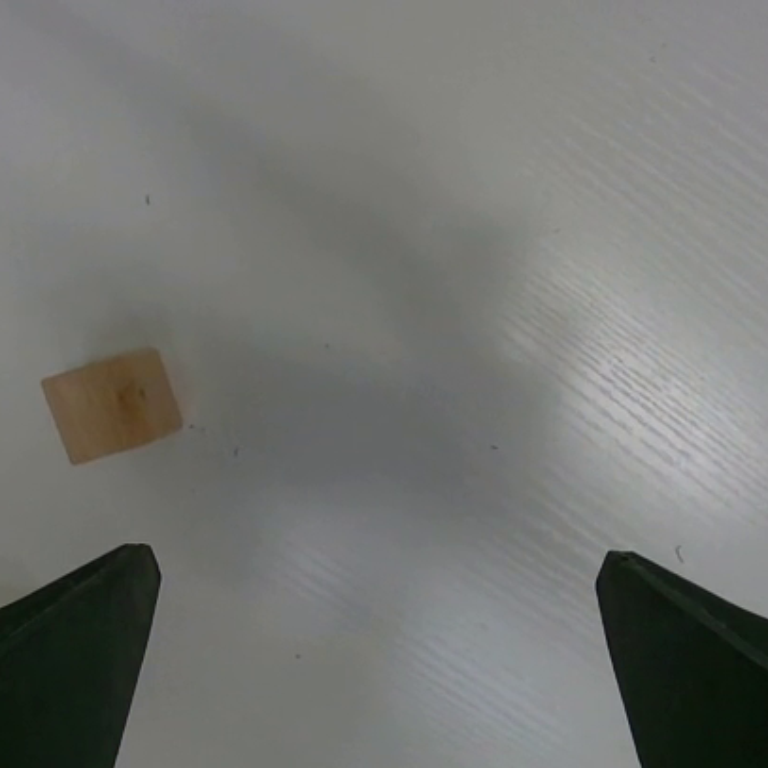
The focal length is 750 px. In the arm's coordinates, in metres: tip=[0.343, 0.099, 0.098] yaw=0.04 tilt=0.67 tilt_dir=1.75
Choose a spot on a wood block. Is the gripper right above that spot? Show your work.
Wood block: pixel (114, 404)
Where the gripper would land: (411, 461)
Offset right in the image ≈ -0.093 m
Offset up in the image ≈ 0.023 m
Image right, in the arm's axes = (cos(yaw), sin(yaw)) = (cos(0.04), sin(0.04)) = (0.999, 0.040)
Image up, in the arm's axes = (-sin(yaw), cos(yaw)) = (-0.040, 0.999)
Move = offset right × image right + offset up × image up = -0.093 × (0.999, 0.040) + 0.023 × (-0.040, 0.999) = (-0.094, 0.019) m
Goal = tip + move = (0.343, 0.099) + (-0.094, 0.019) = (0.249, 0.118) m
Length of the move = √((-0.094)² + 0.019²) = 0.096 m
Lined up (within 0.02 m)? 0.096 ≥ 0.02, so no
